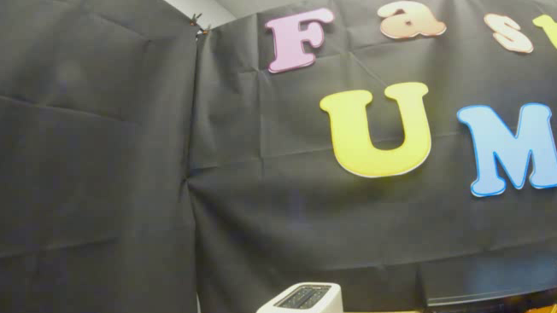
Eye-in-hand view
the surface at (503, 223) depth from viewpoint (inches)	23.4
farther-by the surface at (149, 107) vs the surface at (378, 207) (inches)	6.2
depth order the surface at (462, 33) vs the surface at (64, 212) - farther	surface at (462, 33)
